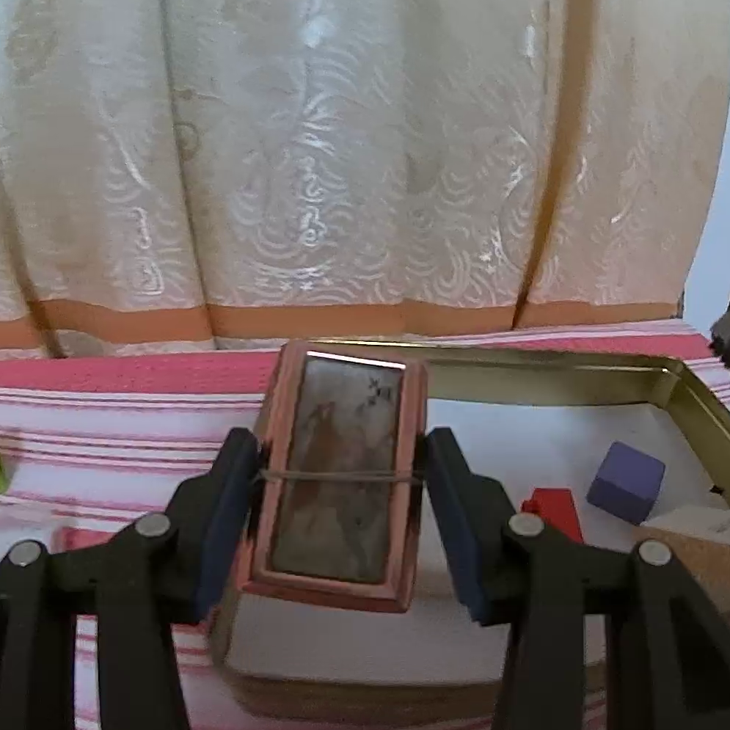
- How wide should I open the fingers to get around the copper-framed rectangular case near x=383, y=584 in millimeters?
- 39 millimeters
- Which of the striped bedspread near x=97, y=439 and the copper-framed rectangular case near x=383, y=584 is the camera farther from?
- the striped bedspread
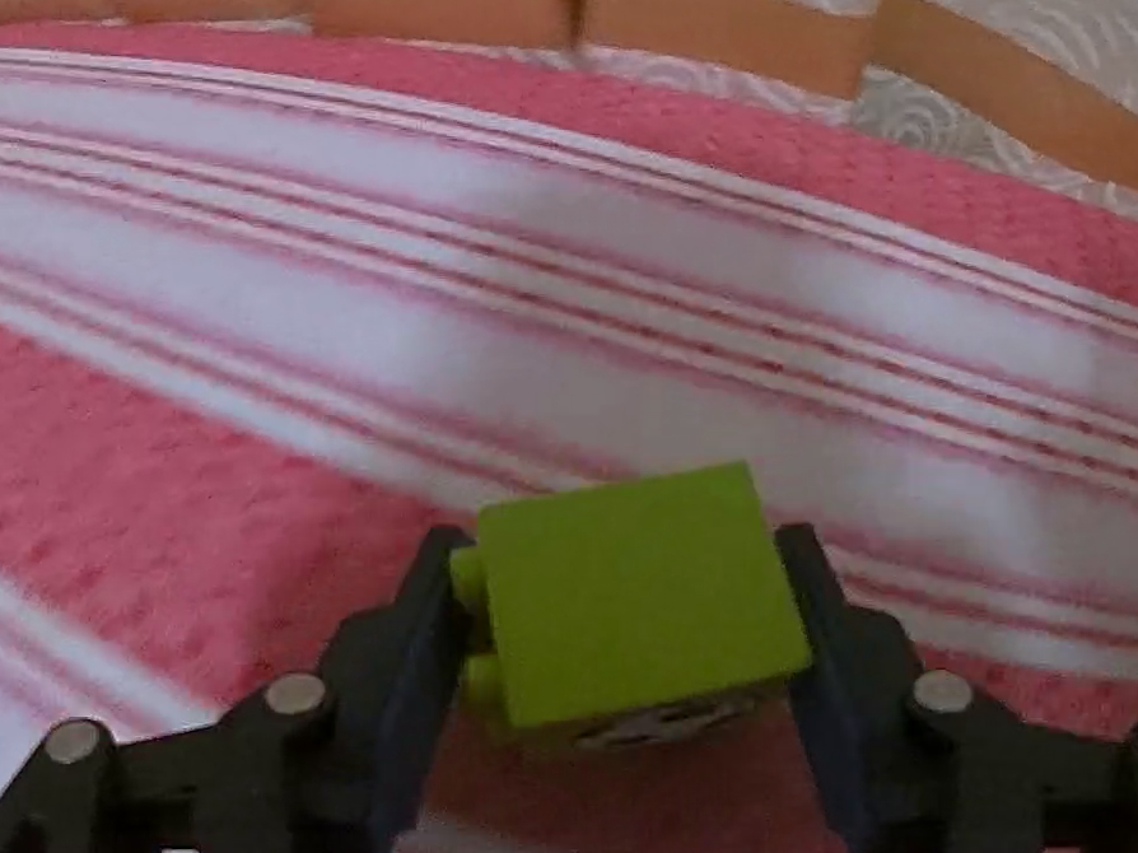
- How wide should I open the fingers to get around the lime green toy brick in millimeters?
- 38 millimeters
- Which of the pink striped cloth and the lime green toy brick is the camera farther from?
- the pink striped cloth
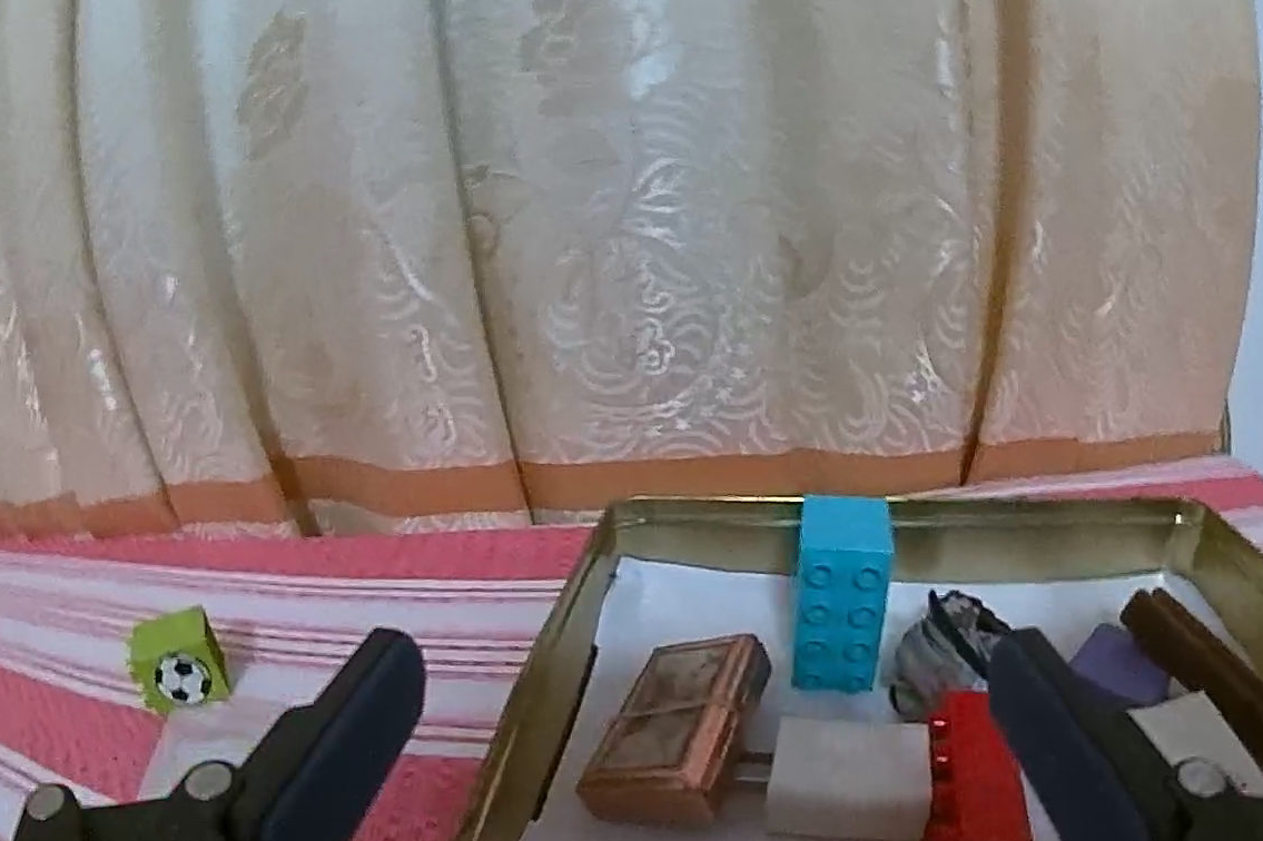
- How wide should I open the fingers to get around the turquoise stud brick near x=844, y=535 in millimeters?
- 31 millimeters
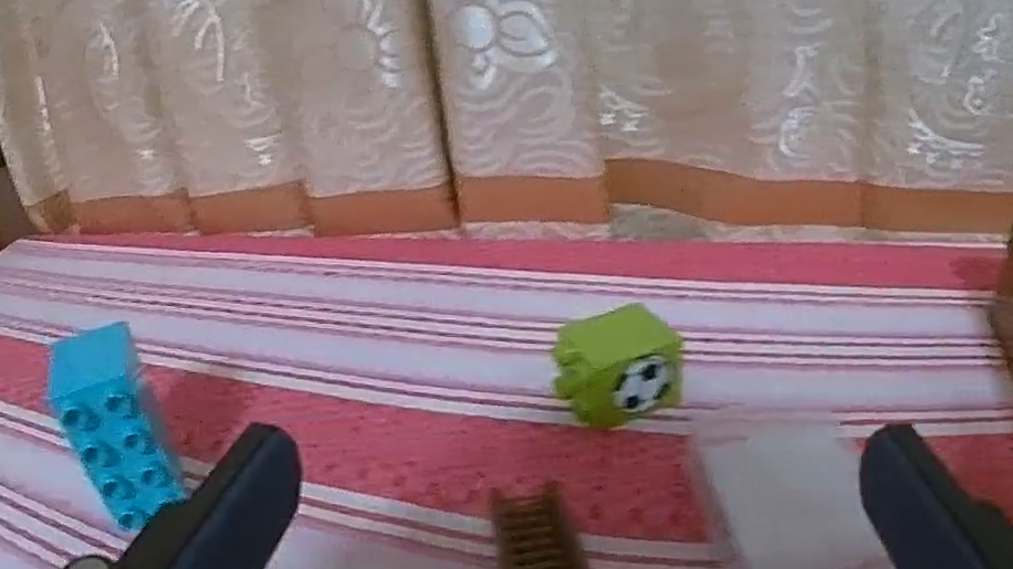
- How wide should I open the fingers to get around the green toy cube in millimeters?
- 51 millimeters
